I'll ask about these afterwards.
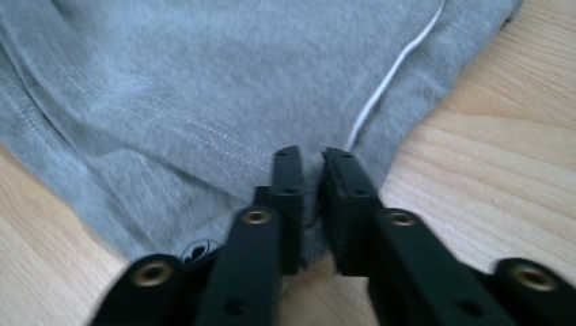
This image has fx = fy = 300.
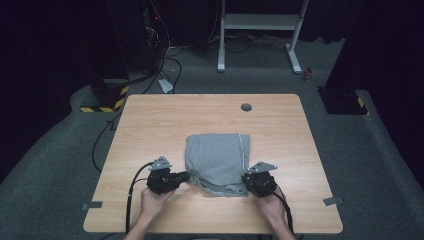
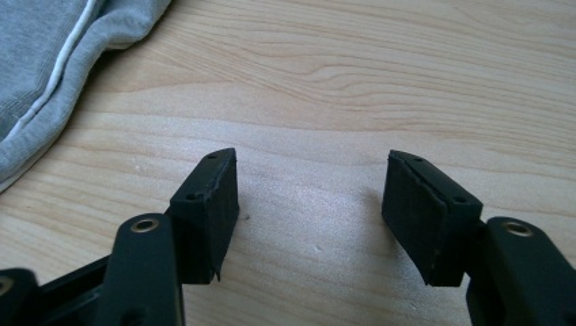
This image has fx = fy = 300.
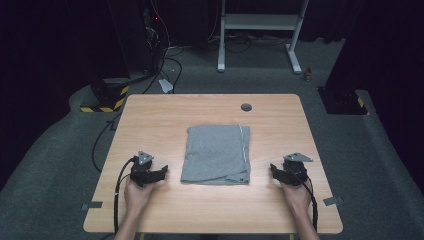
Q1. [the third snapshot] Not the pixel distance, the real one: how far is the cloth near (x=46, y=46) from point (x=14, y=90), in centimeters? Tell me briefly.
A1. The direct distance between the cloth near (x=46, y=46) and point (x=14, y=90) works out to 2.4 cm.

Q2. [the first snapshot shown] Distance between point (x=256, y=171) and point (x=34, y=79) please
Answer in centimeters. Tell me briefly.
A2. Straight-line distance, point (x=256, y=171) to point (x=34, y=79): 10.1 cm.

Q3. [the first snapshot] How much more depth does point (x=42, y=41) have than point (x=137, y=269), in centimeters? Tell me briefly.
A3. Depth-wise, point (x=42, y=41) exceeds point (x=137, y=269) by 7.2 cm.

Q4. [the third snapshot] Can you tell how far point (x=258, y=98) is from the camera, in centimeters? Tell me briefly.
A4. The camera is separated from point (x=258, y=98) by 13.3 cm.

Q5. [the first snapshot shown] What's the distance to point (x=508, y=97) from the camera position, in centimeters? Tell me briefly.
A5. Seen from the camera, point (x=508, y=97) lies at a depth of 14.1 cm.

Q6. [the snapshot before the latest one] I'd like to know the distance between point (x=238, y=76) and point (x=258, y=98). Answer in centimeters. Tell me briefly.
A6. The distance of point (x=238, y=76) from point (x=258, y=98) is about 1.7 cm.

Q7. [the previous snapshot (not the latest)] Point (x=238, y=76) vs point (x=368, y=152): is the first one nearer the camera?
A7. No

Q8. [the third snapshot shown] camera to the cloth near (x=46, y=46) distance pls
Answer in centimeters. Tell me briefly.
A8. The depth of the cloth near (x=46, y=46) is 12.9 cm.

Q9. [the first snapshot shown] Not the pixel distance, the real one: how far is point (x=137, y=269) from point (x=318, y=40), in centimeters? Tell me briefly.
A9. The vector from point (x=137, y=269) to point (x=318, y=40) has a length of 12.1 cm.

